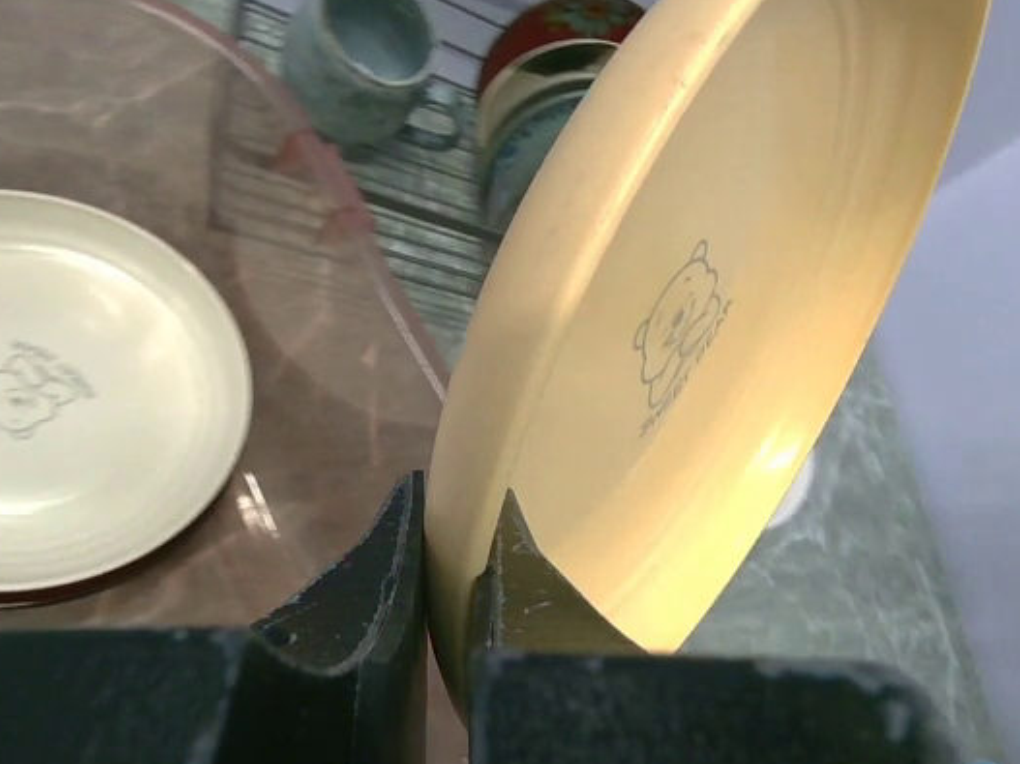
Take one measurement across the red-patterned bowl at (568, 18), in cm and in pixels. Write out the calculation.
True size ≈ 11.4 cm
Edges: (484, 58), (632, 2)
Size in pixels = sqrt((632 - 484)^2 + (58 - 2)^2) = 158 px
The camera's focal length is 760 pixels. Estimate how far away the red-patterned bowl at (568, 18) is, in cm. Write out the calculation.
Depth = focal length * true size / size in pixels = 760 * 11.4 / 158 = 54.8 cm
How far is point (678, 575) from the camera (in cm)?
22.9
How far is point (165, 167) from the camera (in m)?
0.480
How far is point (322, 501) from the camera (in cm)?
44.4
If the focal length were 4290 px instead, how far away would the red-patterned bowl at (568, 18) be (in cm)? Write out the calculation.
Depth = focal length * true size / size in pixels = 4290 * 11.4 / 158 = 309.5 cm
